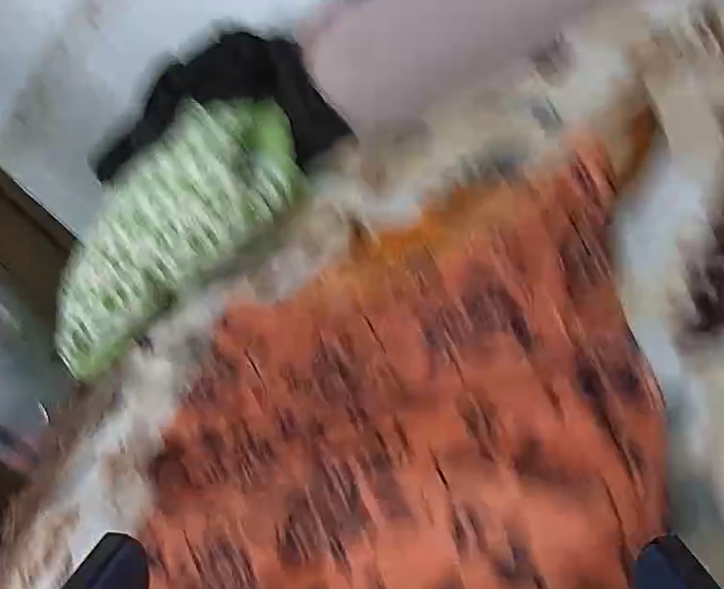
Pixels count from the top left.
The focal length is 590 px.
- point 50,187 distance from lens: 135.7 cm
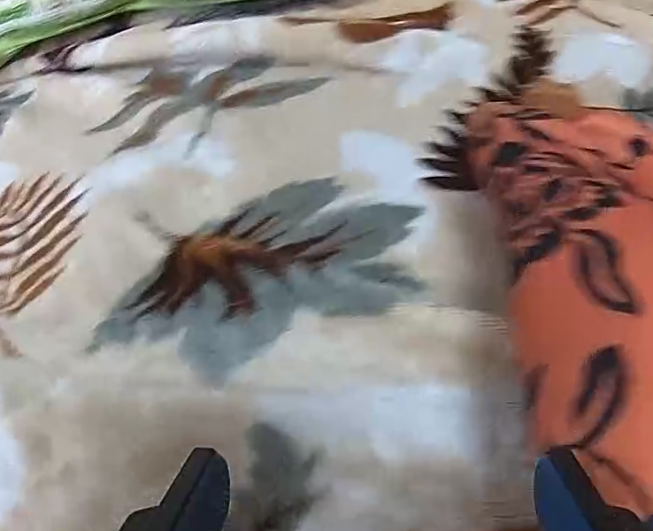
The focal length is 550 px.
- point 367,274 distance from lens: 23.5 cm
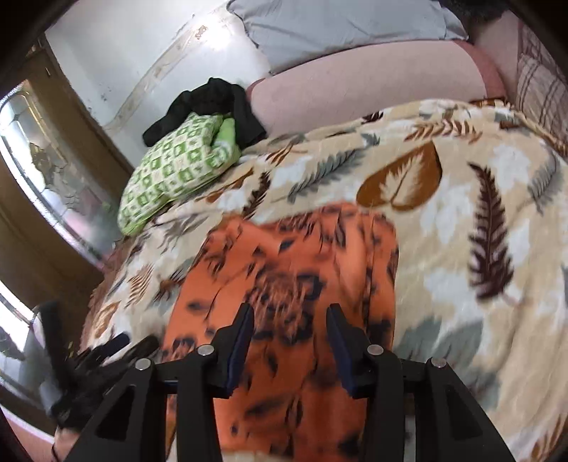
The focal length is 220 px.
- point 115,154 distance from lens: 86.3 cm
